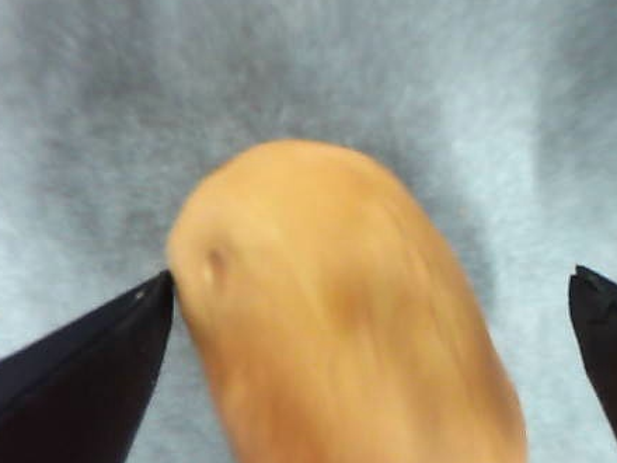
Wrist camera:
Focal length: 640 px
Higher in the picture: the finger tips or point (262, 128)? point (262, 128)
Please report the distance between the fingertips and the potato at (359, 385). 2.3 centimeters
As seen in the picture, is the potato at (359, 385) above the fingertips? no
